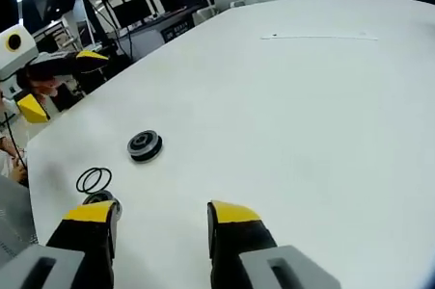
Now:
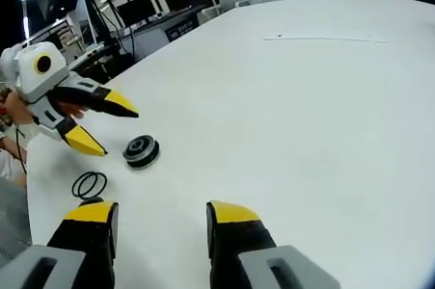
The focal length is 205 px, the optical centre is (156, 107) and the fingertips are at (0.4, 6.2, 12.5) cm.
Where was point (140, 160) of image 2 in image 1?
[143, 154]
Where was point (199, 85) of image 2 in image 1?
[197, 83]
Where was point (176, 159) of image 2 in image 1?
[176, 156]
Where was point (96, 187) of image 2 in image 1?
[101, 182]
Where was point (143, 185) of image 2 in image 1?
[145, 181]
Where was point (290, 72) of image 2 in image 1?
[286, 69]
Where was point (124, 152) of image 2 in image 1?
[128, 146]
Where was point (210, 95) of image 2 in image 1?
[209, 92]
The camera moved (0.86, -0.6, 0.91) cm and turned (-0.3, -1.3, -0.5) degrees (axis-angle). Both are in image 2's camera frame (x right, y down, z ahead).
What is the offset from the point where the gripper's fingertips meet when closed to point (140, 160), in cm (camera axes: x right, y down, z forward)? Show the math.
Same point in image 1: (143, 154)
Lens distortion: small
Corrected for the turn = (143, 154) rotated by (0.3, 1.3, 0.5) degrees = (147, 153)
Parallax in x = 147 - 140 = 7 px, too small to triangulate
Depth: about 22.5 cm
Right of the camera = (x - centre x) * depth / focal length = (140 - 156) * 22.5 / 205 = -1.8 cm
Down from the camera = (y - centre y) * depth / focal length = (160 - 107) * 22.5 / 205 = 5.8 cm
From the fingertips = (right, down, depth) - fingertips = (-1.8, 5.8, 22.5) - (0.4, 6.2, 12.5) = (-2.2, -0.4, 10.0) cm
Between the fingers? no
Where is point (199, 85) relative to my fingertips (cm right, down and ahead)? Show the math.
Same point in image 1: (197, 83)
Lens distortion: small
Corrected for the turn = (197, 83) rotated by (0.3, 1.3, 0.5) degrees = (202, 82)
Parallax in x = 202 - 199 = 3 px, too small to triangulate
Depth: about 35.5 cm
Right of the camera: about 7.6 cm
Down from the camera: about -4.0 cm
From the fingertips = (right, down, depth) - fingertips = (7.6, -4.0, 35.5) - (0.4, 6.2, 12.5) = (7.2, -10.2, 23.0) cm
Between the fingers? no
